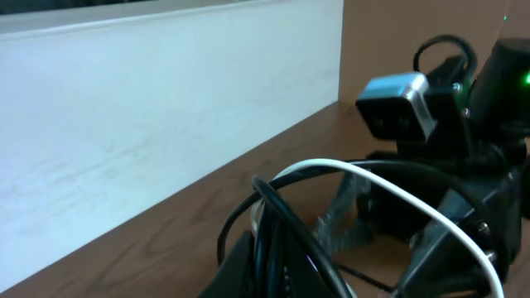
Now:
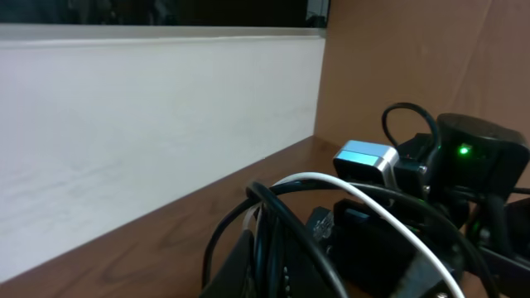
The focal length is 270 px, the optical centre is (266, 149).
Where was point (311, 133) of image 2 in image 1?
[336, 98]
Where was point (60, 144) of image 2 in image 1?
[88, 129]
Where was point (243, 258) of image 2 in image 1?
on the gripper
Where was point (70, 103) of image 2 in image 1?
[92, 88]
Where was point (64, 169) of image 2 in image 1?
[96, 153]
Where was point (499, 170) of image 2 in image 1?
moved
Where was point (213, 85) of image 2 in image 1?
[229, 56]
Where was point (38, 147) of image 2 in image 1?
[70, 134]
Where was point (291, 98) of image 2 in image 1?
[312, 62]
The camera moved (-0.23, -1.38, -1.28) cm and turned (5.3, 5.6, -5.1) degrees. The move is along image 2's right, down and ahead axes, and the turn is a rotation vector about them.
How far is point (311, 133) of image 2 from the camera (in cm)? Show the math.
Match in image 1: (336, 98)
Lens distortion: small
With the camera's turn undone = (336, 98) rotated by (-5.3, -5.6, 5.1) degrees = (311, 129)
Disparity in y = 129 − 133 = -4 px, too small to triangulate
Estimated depth ≈ 104.3 cm
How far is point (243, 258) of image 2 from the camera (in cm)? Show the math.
Match in image 1: it moves with the camera, so can't triangulate
Estimated depth ≈ 7.1 cm
